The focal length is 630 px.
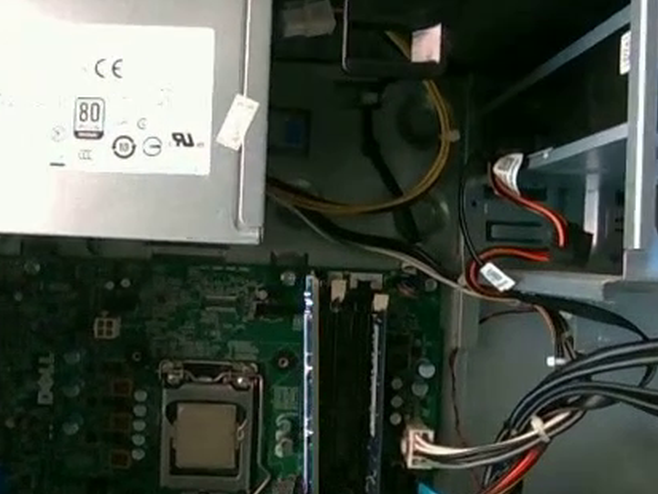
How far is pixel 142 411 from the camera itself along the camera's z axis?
30.6 centimetres

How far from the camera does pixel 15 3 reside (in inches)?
6.87

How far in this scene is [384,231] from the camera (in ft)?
1.099

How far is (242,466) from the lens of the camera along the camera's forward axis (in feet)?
1.032

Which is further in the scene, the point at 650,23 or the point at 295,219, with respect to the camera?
the point at 295,219

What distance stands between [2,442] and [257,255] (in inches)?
6.34

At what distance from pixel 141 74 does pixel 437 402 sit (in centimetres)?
22.8

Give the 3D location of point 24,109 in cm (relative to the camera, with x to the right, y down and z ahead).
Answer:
(-8.7, -4.0, 17.5)

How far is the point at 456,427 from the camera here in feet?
1.046

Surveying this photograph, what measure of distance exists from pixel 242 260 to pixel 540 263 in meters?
0.145

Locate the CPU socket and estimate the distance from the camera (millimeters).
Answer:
(207,443), 311 millimeters

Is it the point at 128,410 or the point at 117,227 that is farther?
the point at 128,410

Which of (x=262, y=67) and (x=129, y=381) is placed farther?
(x=129, y=381)

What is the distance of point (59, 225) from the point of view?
175 millimetres

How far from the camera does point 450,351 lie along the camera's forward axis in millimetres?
340

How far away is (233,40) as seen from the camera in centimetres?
18.1

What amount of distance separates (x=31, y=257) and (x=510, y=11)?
0.247 metres

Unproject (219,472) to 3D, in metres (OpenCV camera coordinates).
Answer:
(-0.056, 0.114, 0.314)

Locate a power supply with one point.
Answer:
(37, 107)
